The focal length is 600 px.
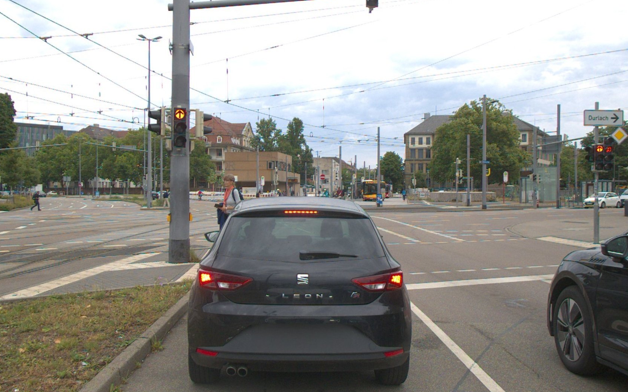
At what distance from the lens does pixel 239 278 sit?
4302 mm

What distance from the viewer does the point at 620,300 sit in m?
4.70

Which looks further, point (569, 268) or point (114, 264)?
point (114, 264)

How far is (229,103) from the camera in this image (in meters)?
28.0

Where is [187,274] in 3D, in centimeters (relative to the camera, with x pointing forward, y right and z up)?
(1097, -230, -137)

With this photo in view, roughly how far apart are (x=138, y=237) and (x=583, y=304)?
18.1 m

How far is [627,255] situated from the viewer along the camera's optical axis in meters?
4.48

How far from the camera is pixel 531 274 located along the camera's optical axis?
1202 centimetres

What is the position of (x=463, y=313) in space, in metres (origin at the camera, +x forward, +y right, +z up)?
(7.86, 1.93, -1.46)

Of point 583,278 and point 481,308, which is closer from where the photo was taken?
point 583,278

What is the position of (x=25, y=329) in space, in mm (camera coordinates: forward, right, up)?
(6167, -2977, -1312)

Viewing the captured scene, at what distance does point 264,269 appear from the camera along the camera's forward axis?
4.21m

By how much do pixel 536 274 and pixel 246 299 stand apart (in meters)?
9.29

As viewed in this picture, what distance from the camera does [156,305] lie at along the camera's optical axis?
289 inches

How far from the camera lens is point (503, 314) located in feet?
25.6

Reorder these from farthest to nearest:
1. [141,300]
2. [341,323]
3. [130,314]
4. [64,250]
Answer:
[64,250] > [141,300] > [130,314] > [341,323]

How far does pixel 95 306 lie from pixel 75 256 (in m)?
8.06

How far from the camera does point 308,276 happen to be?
4253 millimetres

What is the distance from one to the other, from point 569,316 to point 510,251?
12.3 m

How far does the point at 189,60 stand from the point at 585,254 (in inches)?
381

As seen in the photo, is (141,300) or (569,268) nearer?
(569,268)

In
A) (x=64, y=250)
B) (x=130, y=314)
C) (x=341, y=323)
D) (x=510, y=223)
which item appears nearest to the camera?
(x=341, y=323)

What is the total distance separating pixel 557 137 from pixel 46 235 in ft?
145
